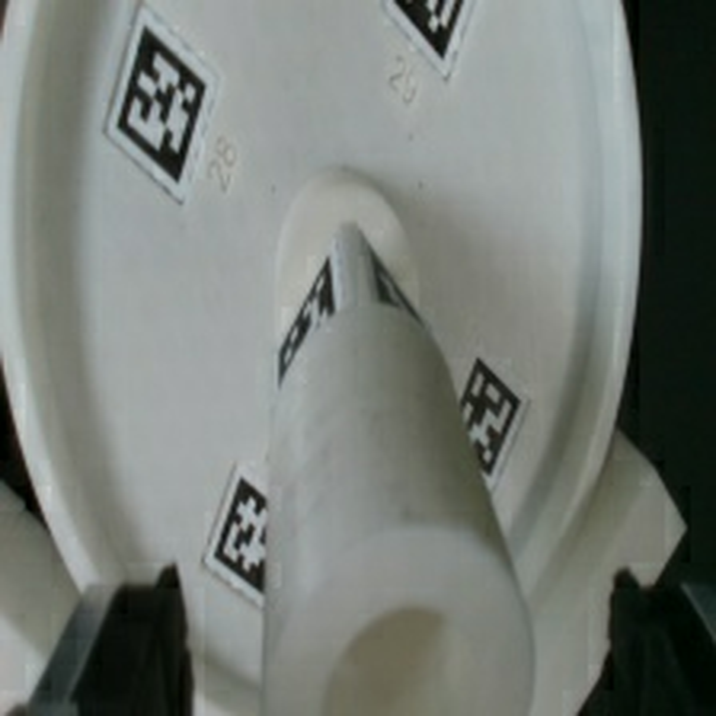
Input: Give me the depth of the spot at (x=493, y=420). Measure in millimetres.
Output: 187
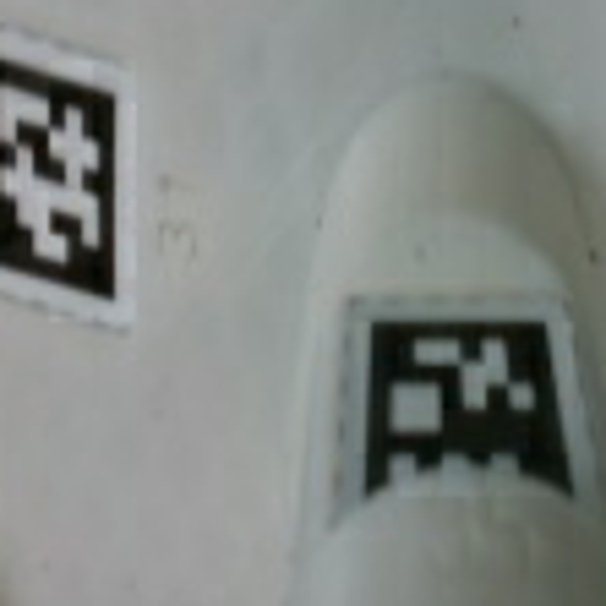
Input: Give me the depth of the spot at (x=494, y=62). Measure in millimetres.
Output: 122
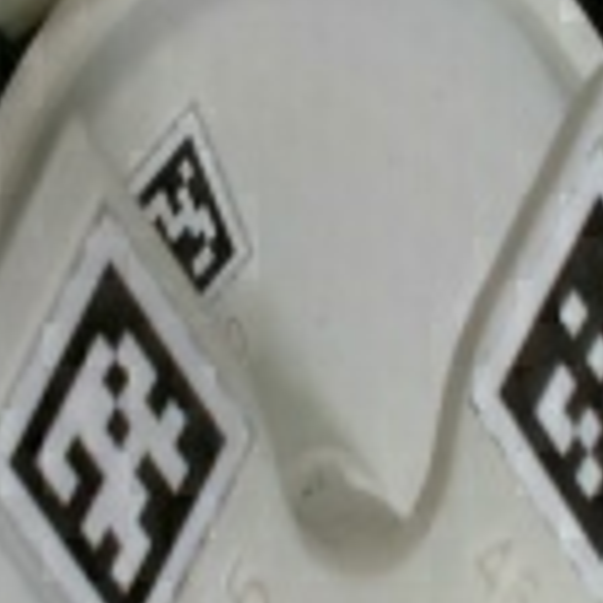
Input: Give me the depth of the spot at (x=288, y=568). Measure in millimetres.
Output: 105
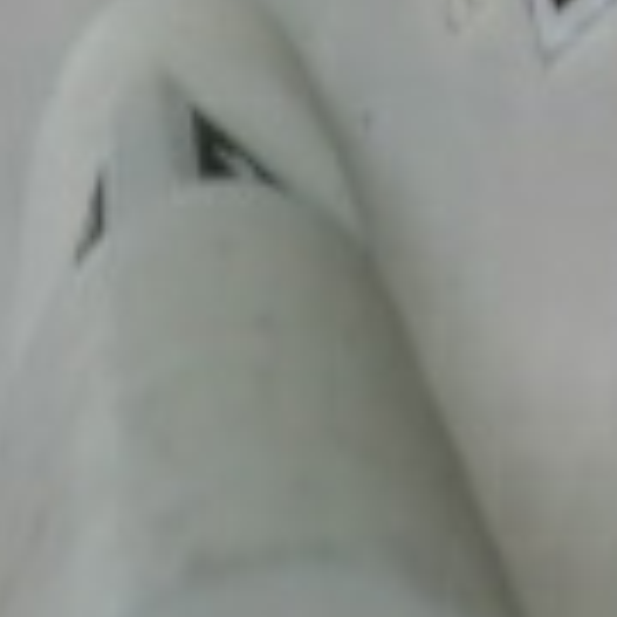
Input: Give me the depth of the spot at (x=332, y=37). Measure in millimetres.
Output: 147
